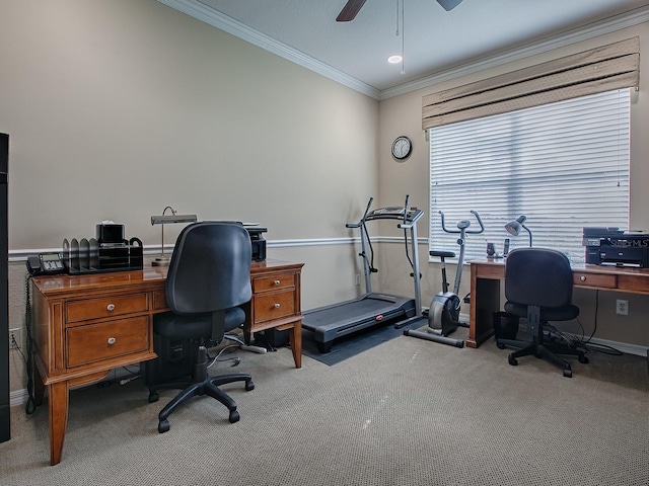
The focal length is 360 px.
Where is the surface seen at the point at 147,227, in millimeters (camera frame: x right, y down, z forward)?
(-1347, -120, 2719)

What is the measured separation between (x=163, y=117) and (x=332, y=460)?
8.58ft

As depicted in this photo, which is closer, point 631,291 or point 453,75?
point 631,291

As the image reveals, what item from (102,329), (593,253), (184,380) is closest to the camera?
(102,329)

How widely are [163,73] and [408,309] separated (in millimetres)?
3265

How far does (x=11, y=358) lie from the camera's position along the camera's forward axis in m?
2.20

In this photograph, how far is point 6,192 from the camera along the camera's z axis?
1806mm

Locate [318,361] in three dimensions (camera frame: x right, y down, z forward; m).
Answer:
(-0.05, 0.96, 2.88)

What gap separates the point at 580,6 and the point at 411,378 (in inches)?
129

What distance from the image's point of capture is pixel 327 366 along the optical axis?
2.80 m

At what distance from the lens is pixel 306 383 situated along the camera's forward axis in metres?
2.50

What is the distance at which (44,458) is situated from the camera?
171 centimetres

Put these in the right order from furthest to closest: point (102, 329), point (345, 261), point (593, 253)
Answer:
point (345, 261)
point (593, 253)
point (102, 329)

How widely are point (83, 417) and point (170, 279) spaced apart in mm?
1001

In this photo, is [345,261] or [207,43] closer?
[207,43]

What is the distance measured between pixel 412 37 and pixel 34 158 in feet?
10.6

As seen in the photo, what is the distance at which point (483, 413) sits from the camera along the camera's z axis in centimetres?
208

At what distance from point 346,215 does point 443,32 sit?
6.93 feet

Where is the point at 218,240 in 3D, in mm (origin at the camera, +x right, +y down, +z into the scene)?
(-589, -14, 1986)

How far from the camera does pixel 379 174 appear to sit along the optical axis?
190 inches

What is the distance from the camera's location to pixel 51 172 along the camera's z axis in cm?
229

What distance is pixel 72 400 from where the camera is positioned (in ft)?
7.42

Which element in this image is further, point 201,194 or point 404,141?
point 404,141
